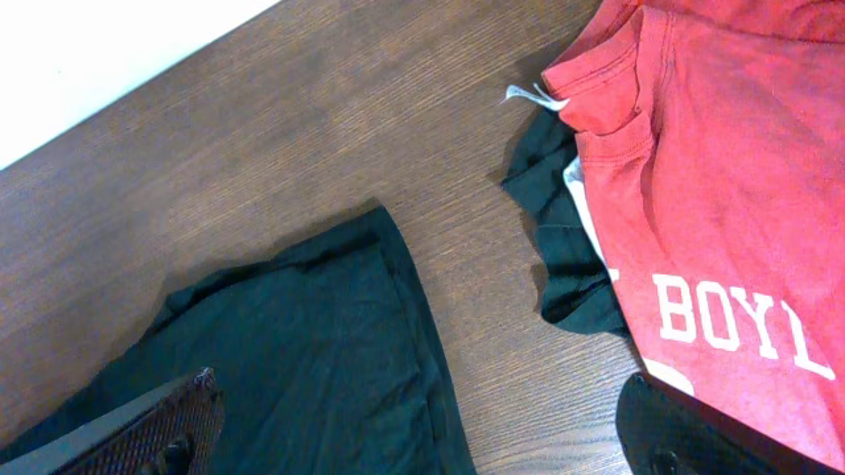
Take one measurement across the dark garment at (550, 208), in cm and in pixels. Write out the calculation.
True size ≈ 14.8 cm
Endpoints: (529, 127), (584, 332)
Apparent size = √((584 - 529)² + (332 - 127)²) = 212 px
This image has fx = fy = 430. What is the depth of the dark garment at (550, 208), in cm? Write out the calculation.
Distance from the camera = focal length × true size / apparent size = 430 × 14.8 / 212 = 30.0 cm
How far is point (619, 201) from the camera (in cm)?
27.6
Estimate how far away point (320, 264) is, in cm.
33.3
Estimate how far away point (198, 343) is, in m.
0.348
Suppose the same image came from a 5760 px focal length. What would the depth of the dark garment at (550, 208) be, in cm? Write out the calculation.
Distance from the camera = focal length × true size / apparent size = 5760 × 14.8 / 212 = 402.1 cm
